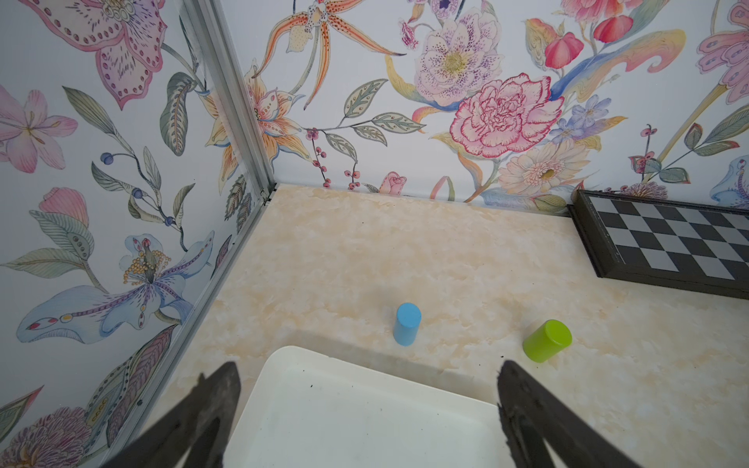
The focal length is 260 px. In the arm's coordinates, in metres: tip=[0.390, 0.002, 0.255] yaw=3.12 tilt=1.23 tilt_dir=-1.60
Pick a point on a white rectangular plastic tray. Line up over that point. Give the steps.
White rectangular plastic tray: at (329, 413)
Spot straight below the gripper: (366, 452)
Error right in the image ≈ -0.042 m
Error up in the image ≈ 0.032 m
Image right, in the arm's axes = (cos(yaw), sin(yaw)) = (cos(3.12), sin(3.12)) = (-1.000, 0.022)
Image up, in the arm's axes = (-sin(yaw), cos(yaw)) = (-0.022, -1.000)
Move = error right · image right + error up · image up = -0.042 · (-1.000, 0.022) + 0.032 · (-0.022, -1.000) = (0.041, -0.033) m
Goal = tip + move = (0.390, 0.002) + (0.041, -0.033) = (0.431, -0.031) m
Distance to move = √(0.041² + (-0.033)²) = 0.053 m
Lined up to begin with (within 0.02 m)? 0.053 ≥ 0.02, so no
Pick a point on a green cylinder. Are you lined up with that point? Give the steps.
Green cylinder: at (550, 338)
Spot straight below the gripper: (366, 452)
Error right in the image ≈ 0.207 m
Error up in the image ≈ 0.090 m
Image right, in the arm's axes = (cos(yaw), sin(yaw)) = (cos(3.12), sin(3.12)) = (-1.000, 0.022)
Image up, in the arm's axes = (-sin(yaw), cos(yaw)) = (-0.022, -1.000)
Move = error right · image right + error up · image up = 0.207 · (-1.000, 0.022) + 0.090 · (-0.022, -1.000) = (-0.209, -0.085) m
Goal = tip + move = (0.390, 0.002) + (-0.209, -0.085) = (0.181, -0.083) m
Distance to move = √((-0.209)² + (-0.085)²) = 0.226 m
Lined up (within 0.02 m)? 0.226 ≥ 0.02, so no
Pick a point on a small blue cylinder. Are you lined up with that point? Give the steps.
Small blue cylinder: at (409, 314)
Spot straight below the gripper: (366, 452)
Error right in the image ≈ 0.050 m
Error up in the image ≈ 0.116 m
Image right, in the arm's axes = (cos(yaw), sin(yaw)) = (cos(3.12), sin(3.12)) = (-1.000, 0.022)
Image up, in the arm's axes = (-sin(yaw), cos(yaw)) = (-0.022, -1.000)
Move = error right · image right + error up · image up = 0.050 · (-1.000, 0.022) + 0.116 · (-0.022, -1.000) = (-0.053, -0.115) m
Goal = tip + move = (0.390, 0.002) + (-0.053, -0.115) = (0.337, -0.113) m
Distance to move = √((-0.053)² + (-0.115)²) = 0.127 m
Lined up (within 0.02 m)? 0.127 ≥ 0.02, so no
